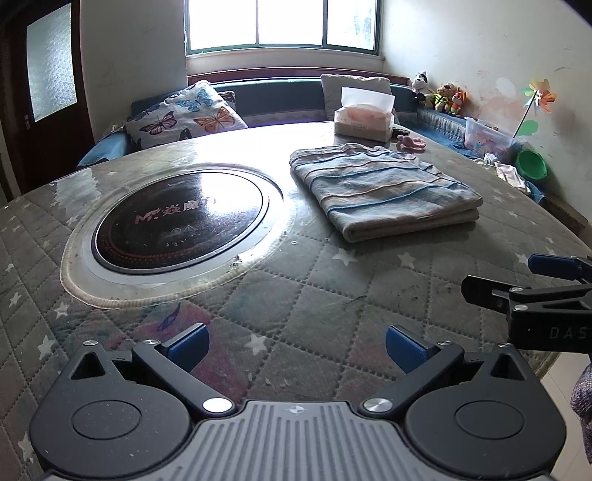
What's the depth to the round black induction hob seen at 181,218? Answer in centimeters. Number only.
30.1
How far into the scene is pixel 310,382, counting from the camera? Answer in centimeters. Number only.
15.6
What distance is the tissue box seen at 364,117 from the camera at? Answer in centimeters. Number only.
51.9
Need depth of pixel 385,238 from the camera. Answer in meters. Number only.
0.268
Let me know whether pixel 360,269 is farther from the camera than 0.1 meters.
Yes
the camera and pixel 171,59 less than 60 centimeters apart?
No
